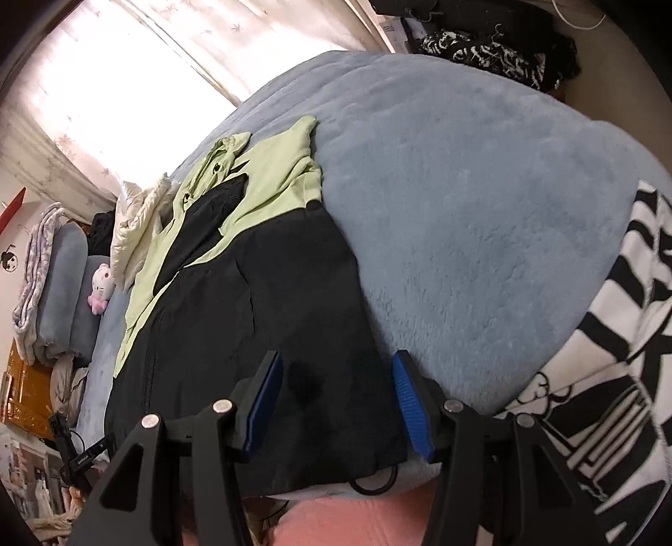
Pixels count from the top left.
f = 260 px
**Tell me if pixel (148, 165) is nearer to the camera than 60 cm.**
No.

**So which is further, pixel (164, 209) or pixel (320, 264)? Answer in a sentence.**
Between pixel (320, 264) and pixel (164, 209), the one that lies farther from the camera is pixel (164, 209).

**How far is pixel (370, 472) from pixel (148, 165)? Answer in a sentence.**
The segment joining pixel (370, 472) and pixel (148, 165) has a length of 175.5 cm.

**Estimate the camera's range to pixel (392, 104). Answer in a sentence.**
From the lens, pixel (392, 104) is about 27.4 cm away.

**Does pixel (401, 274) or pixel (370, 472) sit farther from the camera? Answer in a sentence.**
Given pixel (401, 274) and pixel (370, 472), the farther one from the lens is pixel (401, 274).

